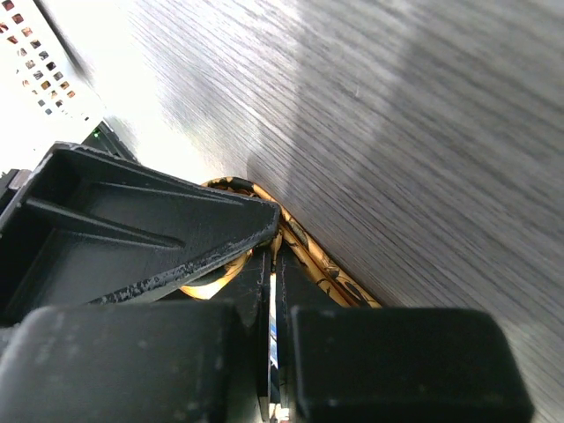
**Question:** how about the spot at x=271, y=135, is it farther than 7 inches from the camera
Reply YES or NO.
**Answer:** NO

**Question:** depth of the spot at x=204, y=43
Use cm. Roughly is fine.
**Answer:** 10 centimetres

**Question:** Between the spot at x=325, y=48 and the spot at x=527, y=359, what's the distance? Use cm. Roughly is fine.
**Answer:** 6 centimetres

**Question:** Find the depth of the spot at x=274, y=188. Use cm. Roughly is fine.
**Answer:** 12 centimetres

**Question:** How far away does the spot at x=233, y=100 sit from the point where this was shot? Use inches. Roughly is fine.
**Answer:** 4 inches

